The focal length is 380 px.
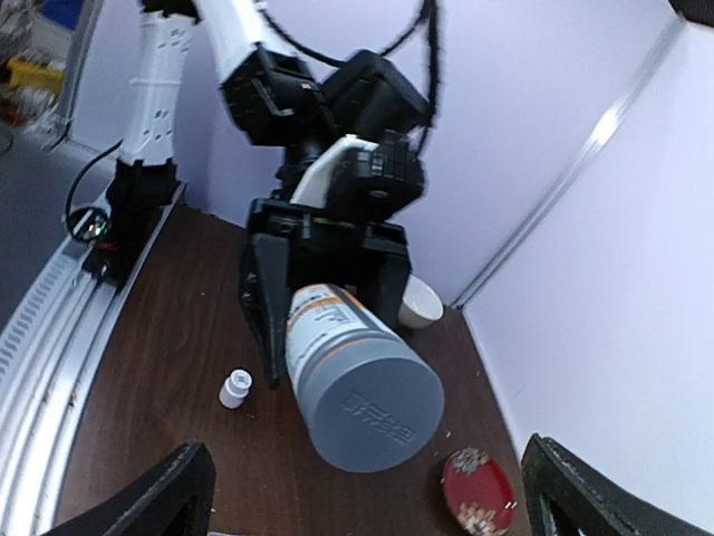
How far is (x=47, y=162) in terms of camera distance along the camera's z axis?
500 mm

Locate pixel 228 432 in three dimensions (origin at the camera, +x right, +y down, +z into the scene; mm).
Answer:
(-156, 194, 391)

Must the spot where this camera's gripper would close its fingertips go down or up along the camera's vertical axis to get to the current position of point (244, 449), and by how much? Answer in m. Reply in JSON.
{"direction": "down", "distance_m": 0.157}

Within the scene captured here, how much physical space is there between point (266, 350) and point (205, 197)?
608mm

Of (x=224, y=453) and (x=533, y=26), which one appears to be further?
(x=533, y=26)

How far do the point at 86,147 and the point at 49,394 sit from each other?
0.52 m

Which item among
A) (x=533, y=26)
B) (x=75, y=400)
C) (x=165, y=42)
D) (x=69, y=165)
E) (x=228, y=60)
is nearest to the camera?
(x=228, y=60)

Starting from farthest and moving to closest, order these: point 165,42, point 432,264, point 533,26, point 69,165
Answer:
point 432,264 > point 533,26 > point 69,165 > point 165,42

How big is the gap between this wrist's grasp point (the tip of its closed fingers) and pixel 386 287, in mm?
133

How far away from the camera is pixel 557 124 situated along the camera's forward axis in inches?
27.67

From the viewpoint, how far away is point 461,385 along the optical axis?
0.69 meters

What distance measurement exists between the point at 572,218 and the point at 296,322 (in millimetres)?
770

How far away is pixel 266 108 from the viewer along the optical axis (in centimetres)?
26.5

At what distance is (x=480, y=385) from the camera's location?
730 millimetres

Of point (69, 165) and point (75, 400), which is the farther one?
point (69, 165)

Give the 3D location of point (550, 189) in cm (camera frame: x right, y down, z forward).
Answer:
(44.1, -17.8, 80.1)

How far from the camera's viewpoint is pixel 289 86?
0.917ft

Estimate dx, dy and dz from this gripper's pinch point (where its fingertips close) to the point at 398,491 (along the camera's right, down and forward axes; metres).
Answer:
(0.047, 0.249, 0.353)

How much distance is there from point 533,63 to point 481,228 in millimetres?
393

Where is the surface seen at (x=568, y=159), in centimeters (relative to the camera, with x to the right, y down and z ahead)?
(47.4, -24.4, 76.1)

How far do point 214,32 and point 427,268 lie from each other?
28.07 inches

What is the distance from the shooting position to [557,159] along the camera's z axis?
2.487 ft

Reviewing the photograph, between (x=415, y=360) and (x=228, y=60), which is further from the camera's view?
(x=228, y=60)

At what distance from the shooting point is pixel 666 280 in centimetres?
51.2

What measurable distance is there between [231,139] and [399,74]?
48.4 cm

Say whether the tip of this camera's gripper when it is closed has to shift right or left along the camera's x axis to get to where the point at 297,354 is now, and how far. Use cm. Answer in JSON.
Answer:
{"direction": "left", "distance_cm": 2.9}

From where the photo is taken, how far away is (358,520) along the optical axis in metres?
0.39
